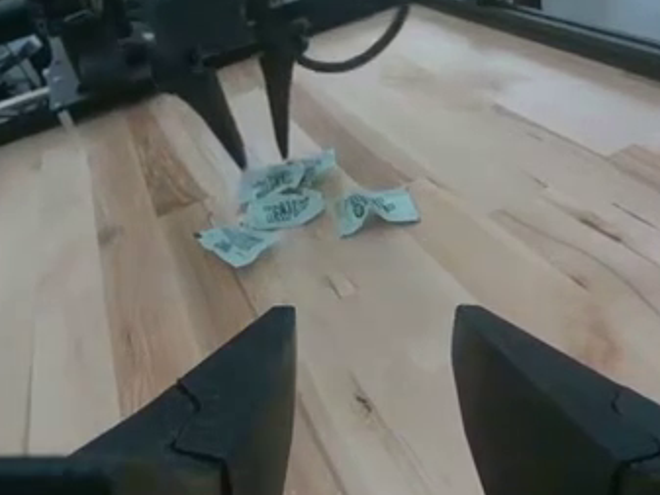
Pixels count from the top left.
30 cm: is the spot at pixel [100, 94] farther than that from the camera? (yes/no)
yes
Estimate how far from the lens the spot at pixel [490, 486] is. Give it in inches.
3.6 in
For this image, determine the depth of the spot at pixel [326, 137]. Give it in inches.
19.7 in
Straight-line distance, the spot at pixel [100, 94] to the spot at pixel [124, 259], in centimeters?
32.7 cm
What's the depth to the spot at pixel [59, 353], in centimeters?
35.0 cm
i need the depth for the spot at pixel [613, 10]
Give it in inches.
116.9 in
